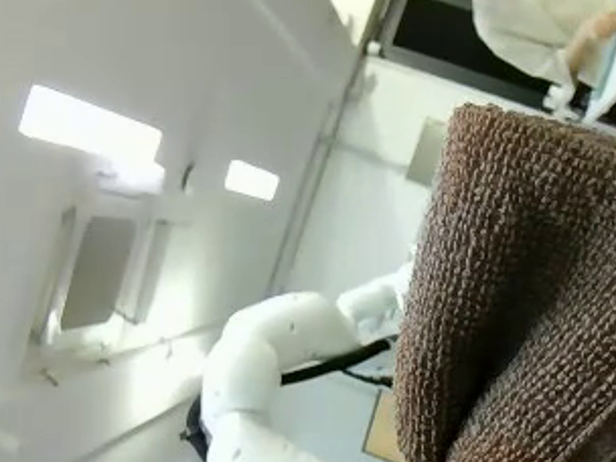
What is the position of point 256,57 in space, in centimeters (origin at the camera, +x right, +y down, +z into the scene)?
(-31.0, -98.6, 415.7)

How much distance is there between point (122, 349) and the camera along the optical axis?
12.116 ft

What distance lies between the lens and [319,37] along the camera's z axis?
16.581ft

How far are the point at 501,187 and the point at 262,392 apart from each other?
94.0 cm

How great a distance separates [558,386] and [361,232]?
537.3 cm

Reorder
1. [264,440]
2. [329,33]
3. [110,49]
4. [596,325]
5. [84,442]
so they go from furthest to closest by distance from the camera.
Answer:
1. [329,33]
2. [84,442]
3. [110,49]
4. [264,440]
5. [596,325]

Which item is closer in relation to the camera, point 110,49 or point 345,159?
point 110,49

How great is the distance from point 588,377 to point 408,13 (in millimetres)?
5763

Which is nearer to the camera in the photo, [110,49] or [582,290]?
[582,290]

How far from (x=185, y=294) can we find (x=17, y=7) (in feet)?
7.825

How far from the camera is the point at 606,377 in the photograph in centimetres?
9.9

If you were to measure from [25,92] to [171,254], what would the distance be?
5.506ft

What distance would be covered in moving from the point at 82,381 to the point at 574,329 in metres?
3.528

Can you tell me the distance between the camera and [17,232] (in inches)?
101.53

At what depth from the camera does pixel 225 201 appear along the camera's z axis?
443.0 centimetres

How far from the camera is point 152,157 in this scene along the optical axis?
11.178 ft

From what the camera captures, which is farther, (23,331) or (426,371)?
(23,331)

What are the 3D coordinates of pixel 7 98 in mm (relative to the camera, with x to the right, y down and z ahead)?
(-1004, -445, 2301)

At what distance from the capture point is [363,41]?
5623mm

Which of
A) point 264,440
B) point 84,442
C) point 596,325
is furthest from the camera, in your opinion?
point 84,442

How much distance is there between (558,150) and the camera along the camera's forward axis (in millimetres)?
104

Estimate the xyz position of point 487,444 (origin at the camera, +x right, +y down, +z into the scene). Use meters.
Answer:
(0.027, 0.032, 0.107)

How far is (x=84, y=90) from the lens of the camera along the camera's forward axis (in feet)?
8.914
